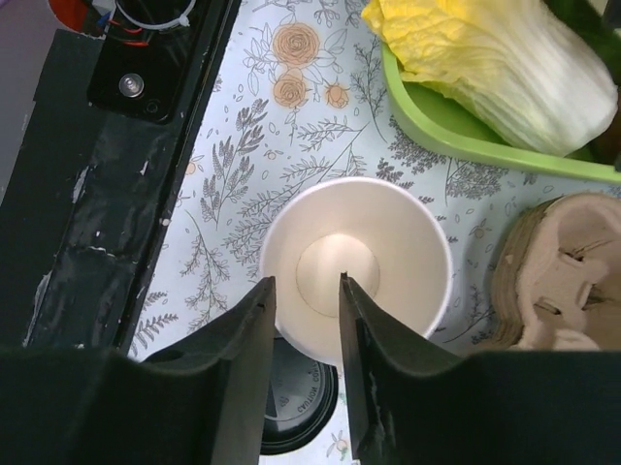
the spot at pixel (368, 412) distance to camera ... 8 centimeters
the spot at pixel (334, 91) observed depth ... 31 centimeters
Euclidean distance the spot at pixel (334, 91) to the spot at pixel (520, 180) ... 17 centimeters
